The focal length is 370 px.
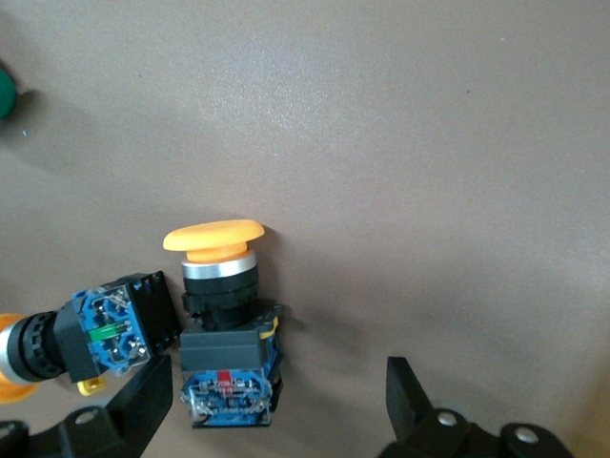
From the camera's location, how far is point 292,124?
6.20 inches

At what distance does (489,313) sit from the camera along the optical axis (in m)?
0.15

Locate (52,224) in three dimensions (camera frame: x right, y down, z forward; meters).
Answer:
(-0.123, -0.003, 0.177)

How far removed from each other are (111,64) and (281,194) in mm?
97

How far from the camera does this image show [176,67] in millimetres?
161

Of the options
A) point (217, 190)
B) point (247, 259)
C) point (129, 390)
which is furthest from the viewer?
point (217, 190)

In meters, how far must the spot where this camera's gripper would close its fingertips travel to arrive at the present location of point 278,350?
0.006

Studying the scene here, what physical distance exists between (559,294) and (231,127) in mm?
155

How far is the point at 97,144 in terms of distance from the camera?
6.68 inches

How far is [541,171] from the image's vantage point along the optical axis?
0.15m

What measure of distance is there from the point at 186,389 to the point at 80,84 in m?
0.14

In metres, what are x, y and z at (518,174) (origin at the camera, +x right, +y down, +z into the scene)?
(0.085, -0.023, 0.148)

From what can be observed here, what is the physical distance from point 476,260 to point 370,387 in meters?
0.07

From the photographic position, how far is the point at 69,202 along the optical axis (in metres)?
0.17

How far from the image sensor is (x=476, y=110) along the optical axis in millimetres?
147

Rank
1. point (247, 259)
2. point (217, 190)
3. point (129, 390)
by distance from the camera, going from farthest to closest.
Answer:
point (217, 190) > point (247, 259) > point (129, 390)

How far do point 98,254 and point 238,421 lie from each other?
102 millimetres

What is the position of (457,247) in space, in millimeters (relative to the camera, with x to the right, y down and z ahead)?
(63, 7, 154)

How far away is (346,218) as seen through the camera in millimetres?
158

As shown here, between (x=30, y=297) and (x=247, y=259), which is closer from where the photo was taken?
(x=247, y=259)

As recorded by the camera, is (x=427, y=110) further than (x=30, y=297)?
No

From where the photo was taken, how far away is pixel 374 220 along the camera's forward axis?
0.16m

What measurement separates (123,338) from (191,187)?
0.07 m

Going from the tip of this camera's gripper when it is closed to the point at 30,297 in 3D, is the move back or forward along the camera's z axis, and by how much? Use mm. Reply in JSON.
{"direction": "forward", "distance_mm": 19}

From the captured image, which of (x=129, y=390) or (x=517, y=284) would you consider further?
(x=517, y=284)

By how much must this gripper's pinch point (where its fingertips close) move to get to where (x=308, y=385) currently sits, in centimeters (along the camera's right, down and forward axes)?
(1.1, 1.1, 0.4)

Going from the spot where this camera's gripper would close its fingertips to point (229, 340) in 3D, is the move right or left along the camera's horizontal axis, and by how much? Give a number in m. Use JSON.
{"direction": "left", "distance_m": 0.019}
